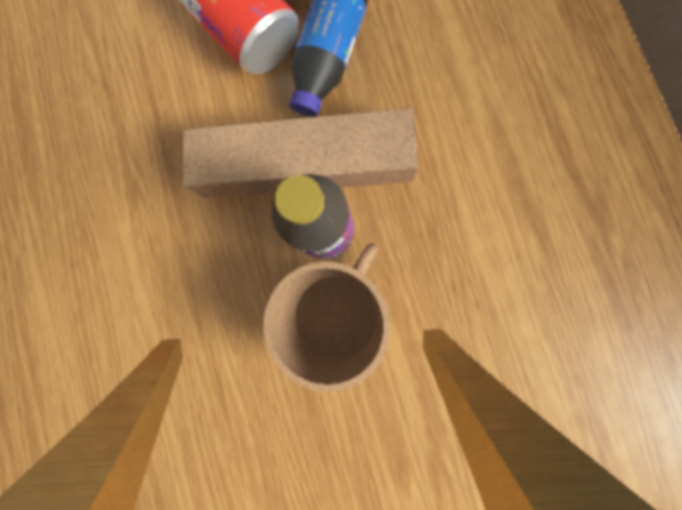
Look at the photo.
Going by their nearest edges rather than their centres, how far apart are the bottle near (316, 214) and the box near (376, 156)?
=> 14 millimeters
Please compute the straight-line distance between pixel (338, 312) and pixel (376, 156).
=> 151 millimeters
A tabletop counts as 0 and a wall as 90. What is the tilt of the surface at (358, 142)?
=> 0°
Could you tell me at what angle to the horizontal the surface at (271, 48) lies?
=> 90°
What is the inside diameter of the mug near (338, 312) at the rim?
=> 87 millimeters
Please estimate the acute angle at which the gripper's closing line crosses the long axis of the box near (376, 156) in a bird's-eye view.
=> 1°
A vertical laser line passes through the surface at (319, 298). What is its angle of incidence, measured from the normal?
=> 0°
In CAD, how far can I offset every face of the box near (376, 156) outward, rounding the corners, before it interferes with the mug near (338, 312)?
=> 64 millimeters
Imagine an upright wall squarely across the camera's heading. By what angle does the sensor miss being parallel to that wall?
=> 85°
